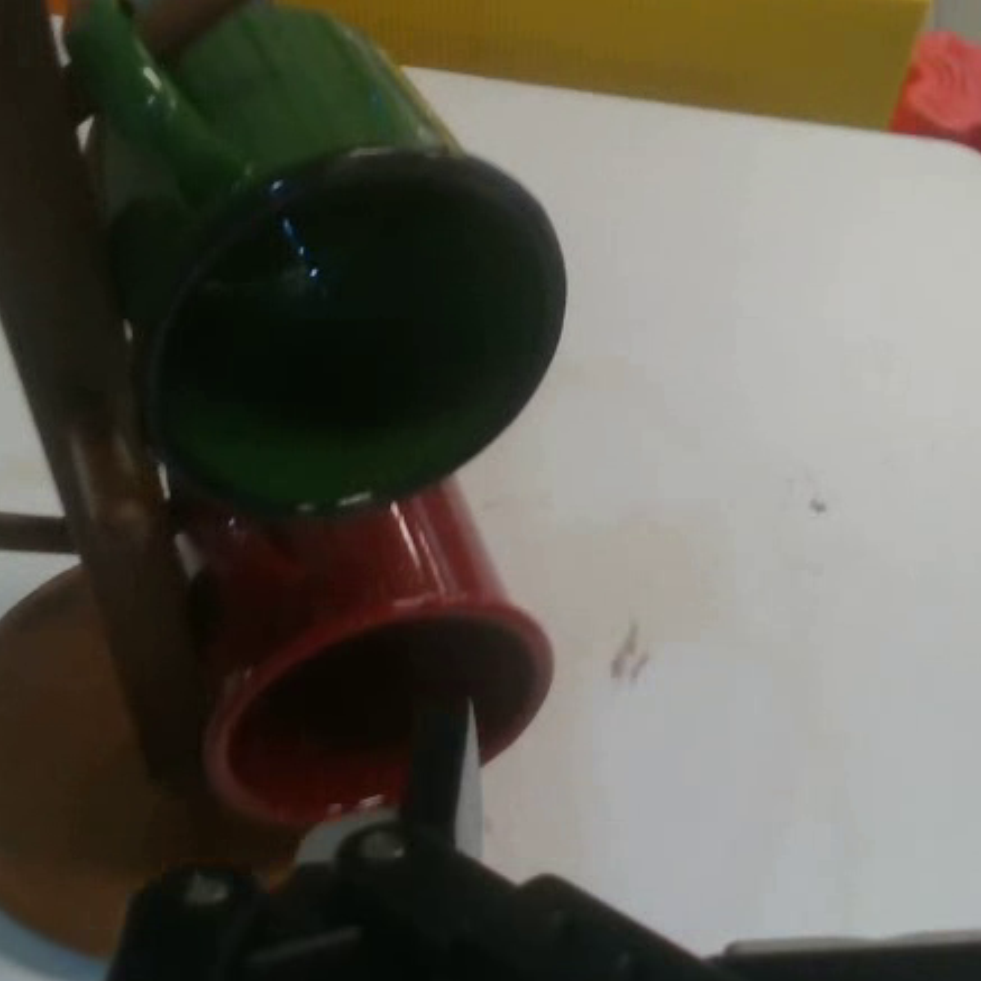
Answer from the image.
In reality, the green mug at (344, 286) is 7.8 cm wide.
